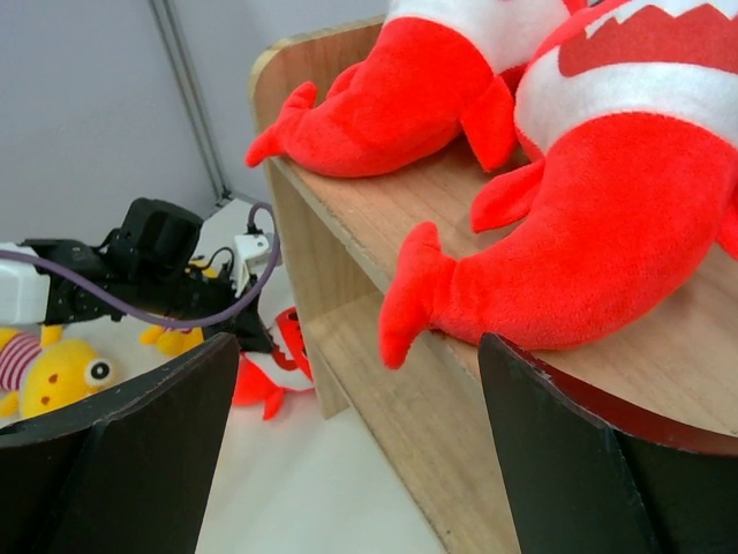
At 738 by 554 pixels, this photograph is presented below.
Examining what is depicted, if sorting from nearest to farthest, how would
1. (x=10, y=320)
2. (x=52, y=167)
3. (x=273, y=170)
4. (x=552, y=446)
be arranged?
(x=552, y=446), (x=273, y=170), (x=10, y=320), (x=52, y=167)

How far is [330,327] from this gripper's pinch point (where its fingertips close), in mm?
316

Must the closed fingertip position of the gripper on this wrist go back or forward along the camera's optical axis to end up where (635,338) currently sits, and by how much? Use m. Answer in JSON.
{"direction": "forward", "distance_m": 0.034}

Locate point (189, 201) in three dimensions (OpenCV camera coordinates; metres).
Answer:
(-0.389, -0.173, 0.977)

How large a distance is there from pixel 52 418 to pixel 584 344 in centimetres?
17.6

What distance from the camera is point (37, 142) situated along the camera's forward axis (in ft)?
2.248

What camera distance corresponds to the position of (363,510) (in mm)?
539

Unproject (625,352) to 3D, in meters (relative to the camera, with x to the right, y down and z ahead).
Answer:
(0.102, 0.029, 0.178)

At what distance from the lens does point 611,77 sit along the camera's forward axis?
0.533ft

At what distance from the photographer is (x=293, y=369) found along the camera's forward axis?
0.593 metres

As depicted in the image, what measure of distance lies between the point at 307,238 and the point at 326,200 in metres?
0.140

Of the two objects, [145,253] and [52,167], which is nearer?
[145,253]

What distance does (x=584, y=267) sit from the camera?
0.506ft

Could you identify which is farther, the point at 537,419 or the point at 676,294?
the point at 676,294

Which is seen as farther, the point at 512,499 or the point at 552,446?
the point at 512,499

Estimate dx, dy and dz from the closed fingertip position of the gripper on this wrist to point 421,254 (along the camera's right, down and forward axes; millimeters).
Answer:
(26, -31, 40)

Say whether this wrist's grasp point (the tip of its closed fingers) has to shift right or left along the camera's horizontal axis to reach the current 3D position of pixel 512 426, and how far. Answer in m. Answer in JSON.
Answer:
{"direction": "right", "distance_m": 0.041}

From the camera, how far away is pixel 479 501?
1.123 ft

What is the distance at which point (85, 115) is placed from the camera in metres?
0.730

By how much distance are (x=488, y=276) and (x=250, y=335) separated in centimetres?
44.1

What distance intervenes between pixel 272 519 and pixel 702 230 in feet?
1.771

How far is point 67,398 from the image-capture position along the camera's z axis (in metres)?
0.598

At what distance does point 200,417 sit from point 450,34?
21.1 centimetres

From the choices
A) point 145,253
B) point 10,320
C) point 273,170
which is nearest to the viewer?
point 273,170

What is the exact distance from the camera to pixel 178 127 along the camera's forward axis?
34.71 inches

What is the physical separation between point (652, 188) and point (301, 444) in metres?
0.544

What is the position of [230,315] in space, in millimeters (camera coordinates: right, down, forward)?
(-157, 39, 509)
